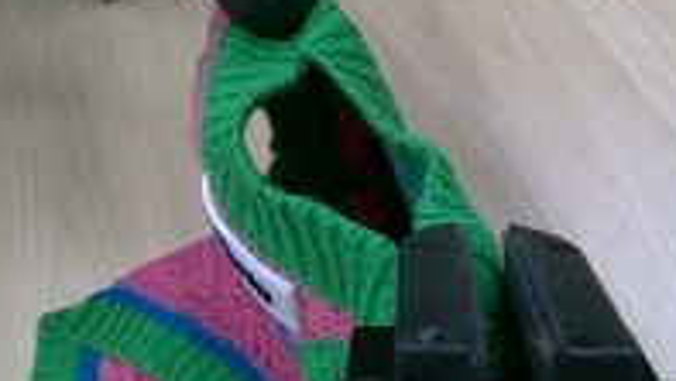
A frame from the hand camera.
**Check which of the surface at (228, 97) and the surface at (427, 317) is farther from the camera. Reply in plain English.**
The surface at (228, 97) is farther.

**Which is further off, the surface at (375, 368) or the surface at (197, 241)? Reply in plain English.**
That would be the surface at (197, 241).

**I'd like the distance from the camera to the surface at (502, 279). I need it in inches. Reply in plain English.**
Roughly 3.7 inches.

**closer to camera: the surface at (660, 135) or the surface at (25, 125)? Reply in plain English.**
The surface at (660, 135) is the nearer one.

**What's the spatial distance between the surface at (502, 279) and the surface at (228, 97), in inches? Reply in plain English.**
approx 3.4 inches

